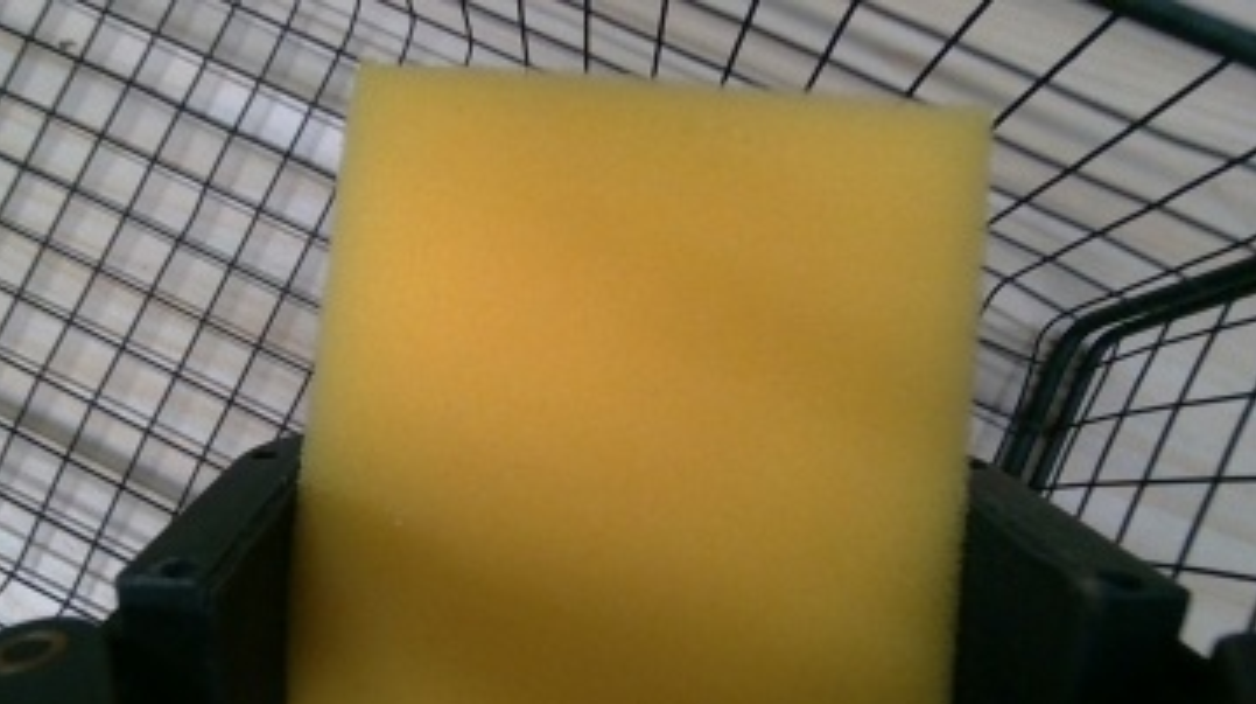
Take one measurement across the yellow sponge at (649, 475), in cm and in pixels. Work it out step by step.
Physical size ≈ 6.7 cm
Opposite edges: (306, 448), (962, 500)
Apparent size = √((962 - 306)² + (500 - 448)²) = 658 px
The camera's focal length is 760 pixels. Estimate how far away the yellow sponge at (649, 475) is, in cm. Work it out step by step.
Distance from the camera = focal length × physical size / apparent size = 760 × 6.7 / 658 = 7.7 cm
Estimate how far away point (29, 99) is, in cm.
16.5
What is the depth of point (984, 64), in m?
0.155
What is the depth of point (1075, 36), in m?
0.155
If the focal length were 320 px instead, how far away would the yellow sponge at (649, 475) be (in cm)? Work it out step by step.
Distance from the camera = focal length × physical size / apparent size = 320 × 6.7 / 658 = 3.3 cm
